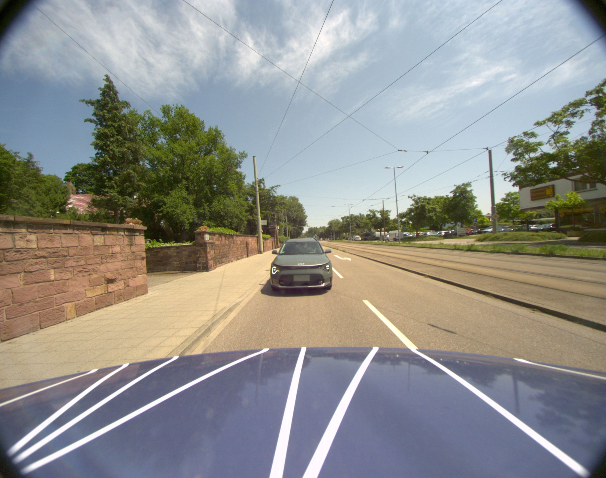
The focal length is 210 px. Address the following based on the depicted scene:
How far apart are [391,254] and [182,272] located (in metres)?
14.5

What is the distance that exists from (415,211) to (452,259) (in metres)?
32.5

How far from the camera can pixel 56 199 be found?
17709 mm

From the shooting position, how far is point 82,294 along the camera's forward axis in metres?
4.46

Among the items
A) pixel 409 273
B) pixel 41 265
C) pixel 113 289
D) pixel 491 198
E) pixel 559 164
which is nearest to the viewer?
pixel 41 265

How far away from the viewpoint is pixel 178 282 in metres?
8.89

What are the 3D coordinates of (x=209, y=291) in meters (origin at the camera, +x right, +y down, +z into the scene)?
(-3.14, 1.66, 7.08)

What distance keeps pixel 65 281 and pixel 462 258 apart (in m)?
16.1

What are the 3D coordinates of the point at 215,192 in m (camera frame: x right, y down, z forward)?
(-13.89, -7.57, 33.17)

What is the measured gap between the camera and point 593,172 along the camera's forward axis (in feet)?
48.6

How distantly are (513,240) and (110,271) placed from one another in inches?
1195

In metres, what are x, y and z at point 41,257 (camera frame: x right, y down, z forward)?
(-4.68, 0.28, 3.79)

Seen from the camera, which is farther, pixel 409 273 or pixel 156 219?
pixel 156 219

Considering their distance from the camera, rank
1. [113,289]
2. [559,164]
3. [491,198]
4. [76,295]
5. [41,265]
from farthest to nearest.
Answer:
[491,198], [559,164], [113,289], [76,295], [41,265]

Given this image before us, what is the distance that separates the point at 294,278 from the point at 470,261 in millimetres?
10453

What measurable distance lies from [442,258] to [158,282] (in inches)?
586

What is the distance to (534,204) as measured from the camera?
26345 mm

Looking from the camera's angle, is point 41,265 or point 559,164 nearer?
point 41,265

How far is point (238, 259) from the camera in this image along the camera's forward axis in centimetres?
1583

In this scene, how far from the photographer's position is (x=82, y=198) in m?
37.8

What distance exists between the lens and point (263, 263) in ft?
46.5

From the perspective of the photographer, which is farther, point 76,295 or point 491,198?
point 491,198

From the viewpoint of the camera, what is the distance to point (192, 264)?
11.0 m
